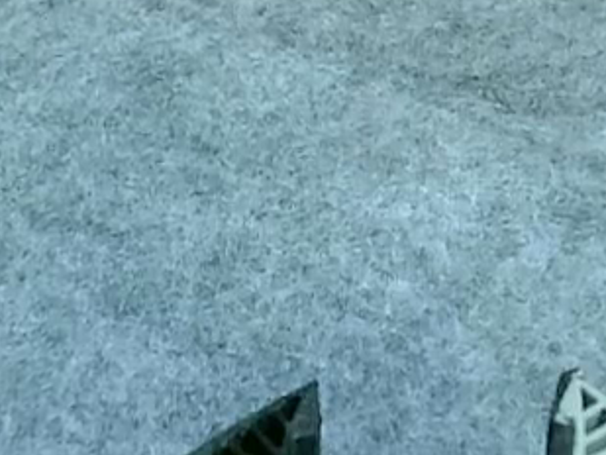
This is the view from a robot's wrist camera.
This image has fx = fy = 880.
depth at point (x=142, y=444) - 175 mm
depth diff point (x=246, y=106) - point (x=434, y=330) - 39 mm
range to point (x=181, y=230) - 199 mm
line length point (x=142, y=444) to point (x=181, y=230) - 49 mm
camera range to point (x=448, y=191) - 190 mm
measured distance point (x=246, y=106) to point (x=448, y=191) - 54 mm
point (x=469, y=404) depth from viewpoint - 165 mm
point (x=591, y=424) depth value - 115 mm
